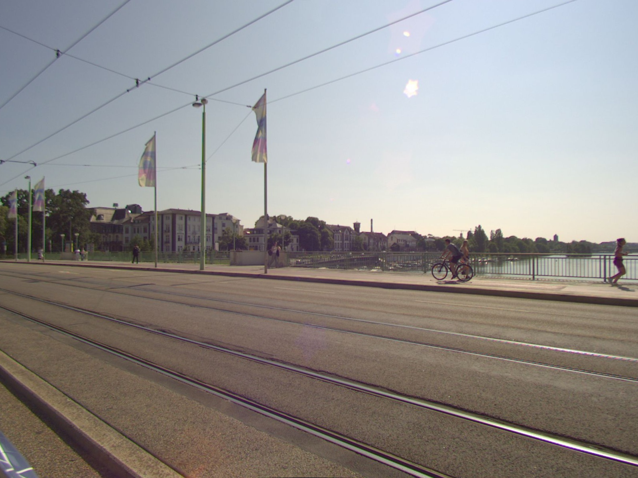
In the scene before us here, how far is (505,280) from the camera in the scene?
16.8m

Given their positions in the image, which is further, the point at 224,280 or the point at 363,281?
the point at 224,280

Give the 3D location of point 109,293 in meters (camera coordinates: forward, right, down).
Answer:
(12.75, -6.83, 1.72)

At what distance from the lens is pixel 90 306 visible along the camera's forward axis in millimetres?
9602

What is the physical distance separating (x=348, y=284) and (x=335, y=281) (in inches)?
29.6

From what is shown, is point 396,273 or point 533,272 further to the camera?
point 396,273

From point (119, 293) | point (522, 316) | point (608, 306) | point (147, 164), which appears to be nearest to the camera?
point (522, 316)

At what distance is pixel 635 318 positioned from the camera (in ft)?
29.8

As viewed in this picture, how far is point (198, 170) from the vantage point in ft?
83.2

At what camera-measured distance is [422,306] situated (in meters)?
10.7

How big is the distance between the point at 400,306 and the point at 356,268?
12825mm

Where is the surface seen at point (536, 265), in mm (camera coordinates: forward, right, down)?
(17485, 9406, 1103)

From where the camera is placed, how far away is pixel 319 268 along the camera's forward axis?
82.0ft

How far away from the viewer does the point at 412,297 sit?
1285 cm

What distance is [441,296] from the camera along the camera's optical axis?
1312 cm

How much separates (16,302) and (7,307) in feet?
2.89

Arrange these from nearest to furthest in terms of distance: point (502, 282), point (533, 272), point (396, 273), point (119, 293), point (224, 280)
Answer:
1. point (119, 293)
2. point (502, 282)
3. point (533, 272)
4. point (224, 280)
5. point (396, 273)

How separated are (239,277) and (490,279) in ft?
41.7

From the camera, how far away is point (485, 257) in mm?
18763

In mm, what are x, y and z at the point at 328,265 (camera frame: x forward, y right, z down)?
(24621, 591, 1615)

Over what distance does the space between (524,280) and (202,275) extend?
1748 cm

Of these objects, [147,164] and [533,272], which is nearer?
[533,272]

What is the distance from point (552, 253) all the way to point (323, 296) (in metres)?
10.6
